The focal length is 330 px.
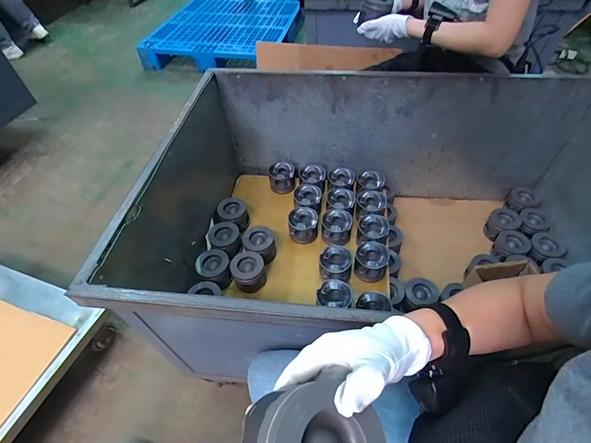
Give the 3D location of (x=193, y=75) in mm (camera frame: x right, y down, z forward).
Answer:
(-677, -970, 2214)

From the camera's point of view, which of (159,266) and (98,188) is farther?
(98,188)

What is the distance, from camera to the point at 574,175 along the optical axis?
1049 millimetres

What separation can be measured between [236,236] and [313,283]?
10.26 inches

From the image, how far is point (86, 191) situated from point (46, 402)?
867 mm

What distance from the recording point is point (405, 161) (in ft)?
3.581

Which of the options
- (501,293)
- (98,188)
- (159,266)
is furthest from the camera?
(98,188)

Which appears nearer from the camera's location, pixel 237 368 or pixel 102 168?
pixel 237 368

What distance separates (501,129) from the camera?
0.994 meters

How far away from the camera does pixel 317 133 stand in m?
1.049

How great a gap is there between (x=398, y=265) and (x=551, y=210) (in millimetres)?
562

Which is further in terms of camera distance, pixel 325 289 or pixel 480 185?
pixel 480 185

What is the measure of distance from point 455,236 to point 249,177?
0.742 metres

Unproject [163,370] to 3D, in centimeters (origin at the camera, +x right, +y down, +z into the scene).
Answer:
(-41.8, 47.4, 105.0)

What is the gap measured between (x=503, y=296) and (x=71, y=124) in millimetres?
2204

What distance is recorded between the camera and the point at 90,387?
103.8cm

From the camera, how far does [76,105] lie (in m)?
1.915

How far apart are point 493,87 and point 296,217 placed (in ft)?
2.157

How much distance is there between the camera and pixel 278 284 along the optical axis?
2.968ft

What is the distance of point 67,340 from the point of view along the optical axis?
94.7cm

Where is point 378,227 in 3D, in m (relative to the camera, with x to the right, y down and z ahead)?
(0.245, 0.018, 0.960)

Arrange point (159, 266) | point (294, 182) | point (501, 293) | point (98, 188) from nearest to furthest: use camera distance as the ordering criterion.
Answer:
point (501, 293) < point (159, 266) < point (294, 182) < point (98, 188)

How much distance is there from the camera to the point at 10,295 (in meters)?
1.071
